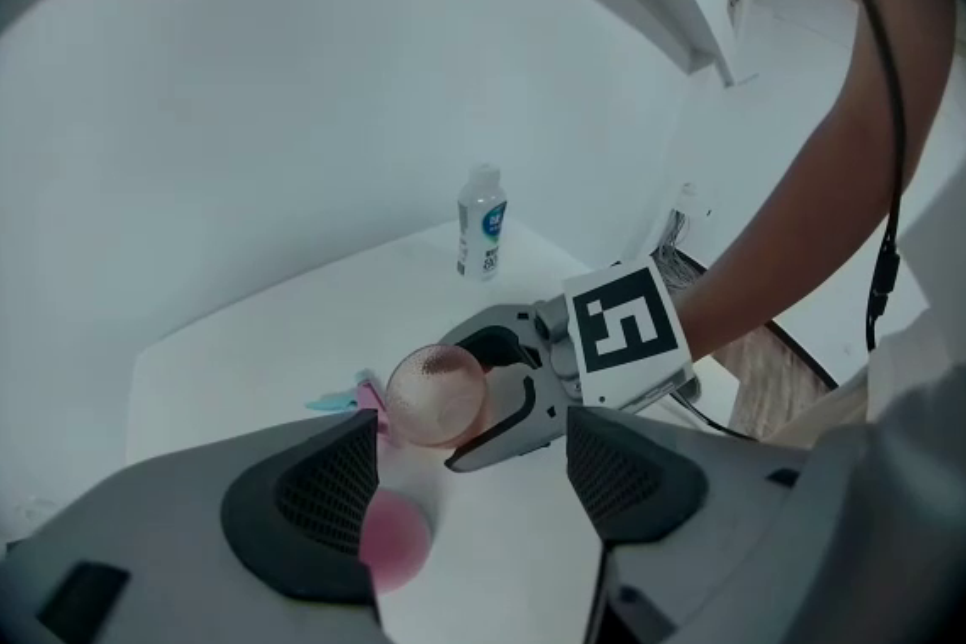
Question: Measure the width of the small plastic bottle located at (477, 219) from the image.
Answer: About 0.062 m

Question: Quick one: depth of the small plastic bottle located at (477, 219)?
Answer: About 0.340 m

